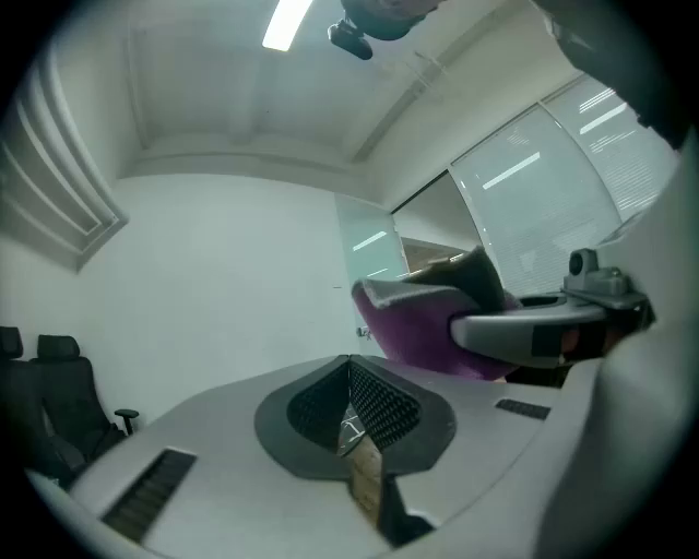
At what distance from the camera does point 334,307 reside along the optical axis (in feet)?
4.470

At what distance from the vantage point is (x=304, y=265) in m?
1.324

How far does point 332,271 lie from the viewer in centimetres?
143.2

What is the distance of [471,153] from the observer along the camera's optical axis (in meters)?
1.125

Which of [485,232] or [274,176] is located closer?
[485,232]

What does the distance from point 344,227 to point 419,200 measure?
102.9cm

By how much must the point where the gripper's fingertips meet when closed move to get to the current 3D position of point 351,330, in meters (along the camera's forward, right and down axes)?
(1.264, 0.018, 0.400)

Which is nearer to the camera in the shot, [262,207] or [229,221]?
[229,221]

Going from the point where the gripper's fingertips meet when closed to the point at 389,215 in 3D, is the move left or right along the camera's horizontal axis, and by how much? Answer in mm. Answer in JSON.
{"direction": "right", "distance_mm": 506}

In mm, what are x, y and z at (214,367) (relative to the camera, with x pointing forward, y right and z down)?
(852, -903, 610)

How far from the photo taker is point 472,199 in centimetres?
124.6

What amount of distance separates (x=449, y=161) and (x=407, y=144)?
607mm

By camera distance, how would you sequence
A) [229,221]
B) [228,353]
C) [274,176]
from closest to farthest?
1. [228,353]
2. [229,221]
3. [274,176]

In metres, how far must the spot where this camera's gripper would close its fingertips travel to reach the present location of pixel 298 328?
1.196

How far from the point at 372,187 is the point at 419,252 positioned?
102.5 cm

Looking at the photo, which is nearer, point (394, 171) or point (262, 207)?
point (262, 207)

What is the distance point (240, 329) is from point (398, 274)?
1556 millimetres

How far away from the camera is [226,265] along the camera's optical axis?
1.037 meters

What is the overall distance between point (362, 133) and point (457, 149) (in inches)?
43.29

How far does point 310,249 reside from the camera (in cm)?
138.2

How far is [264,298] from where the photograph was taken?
112.9 centimetres

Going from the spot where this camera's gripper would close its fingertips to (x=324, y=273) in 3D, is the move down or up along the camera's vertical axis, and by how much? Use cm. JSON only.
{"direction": "up", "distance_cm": 8.8}

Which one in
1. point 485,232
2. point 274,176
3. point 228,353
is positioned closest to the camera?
point 228,353

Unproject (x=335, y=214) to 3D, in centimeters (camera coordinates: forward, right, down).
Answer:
(157.9, -12.3, -63.0)

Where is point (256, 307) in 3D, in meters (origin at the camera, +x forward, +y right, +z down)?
(1.088, -0.662, 0.215)

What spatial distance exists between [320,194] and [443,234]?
55.31 inches

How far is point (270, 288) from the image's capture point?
3.817 ft
